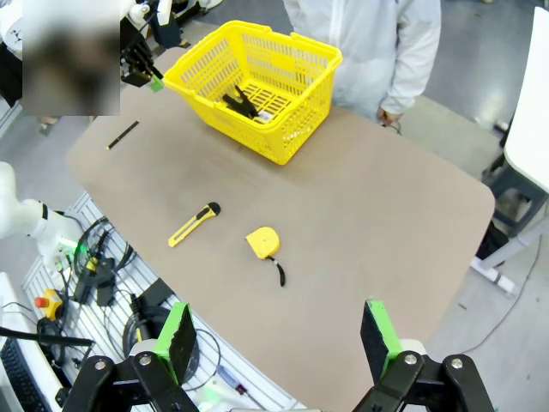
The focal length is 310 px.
### Please tell me the depth of the surface at (358, 384) as seen from the camera.
49.7 centimetres

### Please tell me the depth of the surface at (192, 201) as seen from the camera.
72.6 centimetres

### Please tell me the depth of the surface at (278, 289) as seen from the camera.
60.2 centimetres

### Please tell me the depth of the surface at (351, 204) as seen from the camera.
64.2 centimetres

### Please tell me the depth of the surface at (500, 335) as seen from the camera.
121.8 centimetres

### Please tell me the depth of the surface at (216, 186) as seen from the camera.
72.8 centimetres

### How far away does the surface at (47, 300) sit from the point where this was shot?
77.9 centimetres

### Work out how far the surface at (192, 201) is from the surface at (216, 186).
6.8 centimetres

